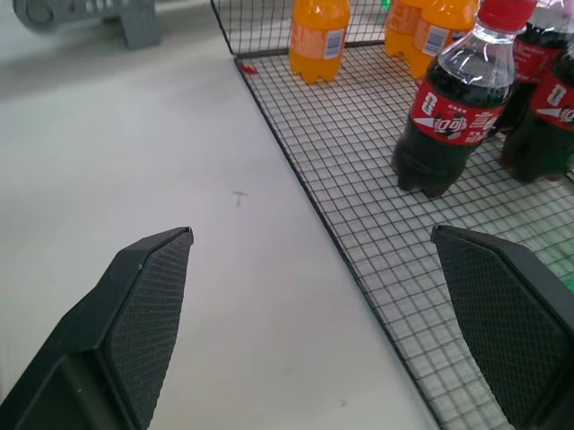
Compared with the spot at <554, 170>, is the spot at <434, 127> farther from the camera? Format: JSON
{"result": false}
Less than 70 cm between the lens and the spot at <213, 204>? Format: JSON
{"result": true}
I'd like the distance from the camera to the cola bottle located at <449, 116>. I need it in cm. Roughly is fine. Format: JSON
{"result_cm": 26}
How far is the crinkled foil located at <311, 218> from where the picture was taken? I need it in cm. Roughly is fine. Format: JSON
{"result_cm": null}
